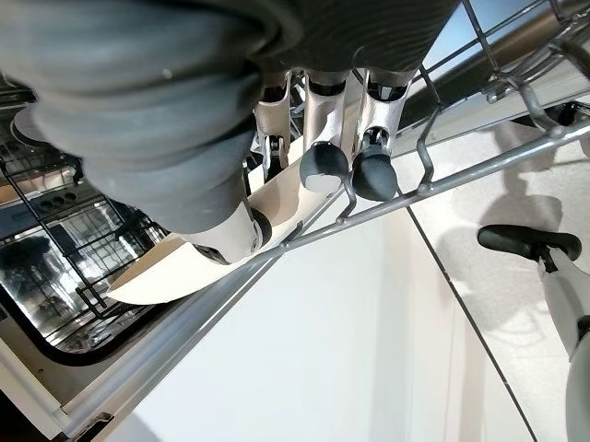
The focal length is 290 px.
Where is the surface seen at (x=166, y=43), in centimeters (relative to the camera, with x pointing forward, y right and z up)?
(4.3, -1.7, 2.8)

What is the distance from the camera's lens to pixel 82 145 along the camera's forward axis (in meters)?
0.053

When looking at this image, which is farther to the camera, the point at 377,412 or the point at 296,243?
the point at 377,412

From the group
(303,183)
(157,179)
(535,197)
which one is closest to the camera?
(157,179)

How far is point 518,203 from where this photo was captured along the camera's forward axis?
0.709 m

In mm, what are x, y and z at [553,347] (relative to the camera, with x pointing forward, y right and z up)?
(772, 727, -302)

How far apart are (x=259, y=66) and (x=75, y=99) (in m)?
0.035

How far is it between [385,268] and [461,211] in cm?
31.9

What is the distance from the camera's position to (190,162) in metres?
0.060

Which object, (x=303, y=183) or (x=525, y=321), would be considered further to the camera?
(x=525, y=321)

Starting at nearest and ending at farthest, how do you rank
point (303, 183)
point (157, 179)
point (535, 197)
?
point (157, 179)
point (303, 183)
point (535, 197)

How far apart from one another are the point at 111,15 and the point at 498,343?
1.096 m

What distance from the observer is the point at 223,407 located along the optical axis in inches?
11.88

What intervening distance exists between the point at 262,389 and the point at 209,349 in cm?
8.3

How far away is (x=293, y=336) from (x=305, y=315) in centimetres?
4.2

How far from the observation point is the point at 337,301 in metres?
0.503

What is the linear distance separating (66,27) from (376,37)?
6.1 centimetres

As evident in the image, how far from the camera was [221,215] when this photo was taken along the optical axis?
0.081 metres

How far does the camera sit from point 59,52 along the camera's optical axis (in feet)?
0.129

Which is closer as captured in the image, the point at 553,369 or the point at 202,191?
the point at 202,191

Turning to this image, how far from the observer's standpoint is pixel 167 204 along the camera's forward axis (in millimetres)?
69

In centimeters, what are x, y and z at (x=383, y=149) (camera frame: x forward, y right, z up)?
(14.4, 5.1, 4.2)

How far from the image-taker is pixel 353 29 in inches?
2.50
